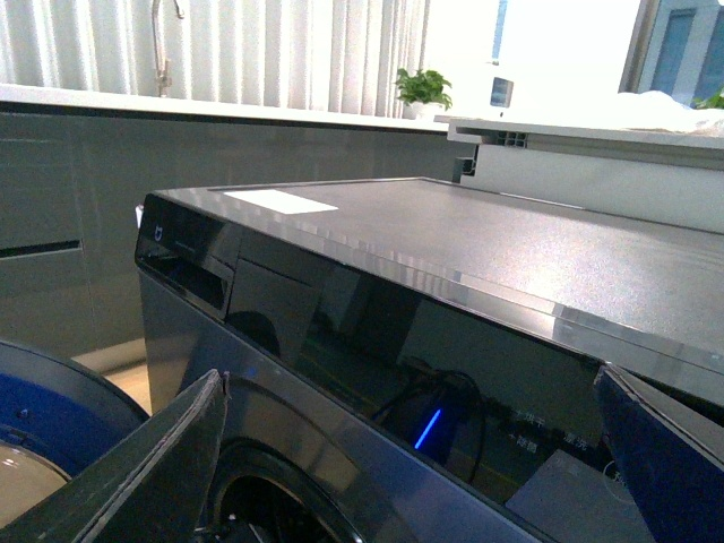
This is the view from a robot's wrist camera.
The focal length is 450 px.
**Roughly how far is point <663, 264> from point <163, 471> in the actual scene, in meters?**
0.442 meters.

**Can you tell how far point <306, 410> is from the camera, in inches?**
13.9 inches.

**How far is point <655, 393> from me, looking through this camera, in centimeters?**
8.6 centimeters.

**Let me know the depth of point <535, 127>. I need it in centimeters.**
75.2 centimeters.

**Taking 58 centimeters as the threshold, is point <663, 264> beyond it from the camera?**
No.

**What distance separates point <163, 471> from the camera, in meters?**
0.075 meters.

